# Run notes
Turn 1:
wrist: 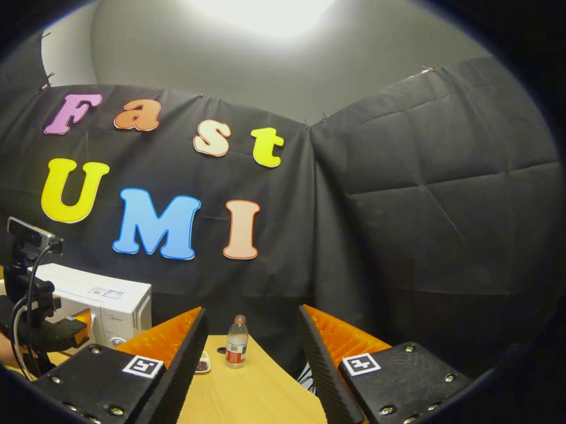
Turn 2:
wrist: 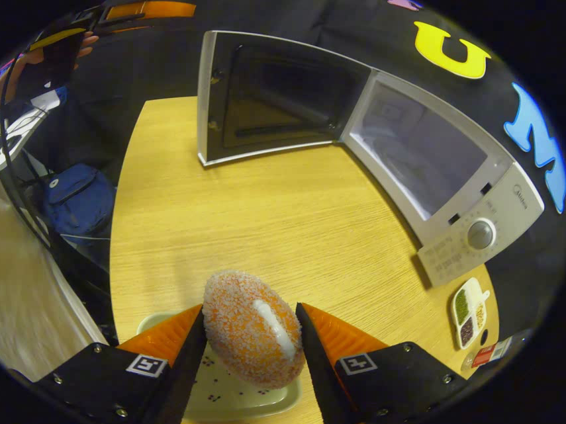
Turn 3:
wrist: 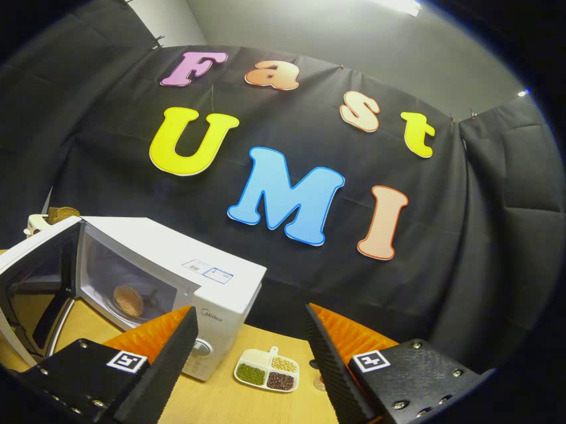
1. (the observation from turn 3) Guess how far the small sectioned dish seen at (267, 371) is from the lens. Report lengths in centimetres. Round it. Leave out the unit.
37
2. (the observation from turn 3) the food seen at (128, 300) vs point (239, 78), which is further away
point (239, 78)
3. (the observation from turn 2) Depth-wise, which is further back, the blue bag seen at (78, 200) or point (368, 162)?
blue bag seen at (78, 200)
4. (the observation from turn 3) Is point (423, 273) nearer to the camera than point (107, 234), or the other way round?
point (107, 234)
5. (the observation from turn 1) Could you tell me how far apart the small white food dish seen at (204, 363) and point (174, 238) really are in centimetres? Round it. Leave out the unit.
57
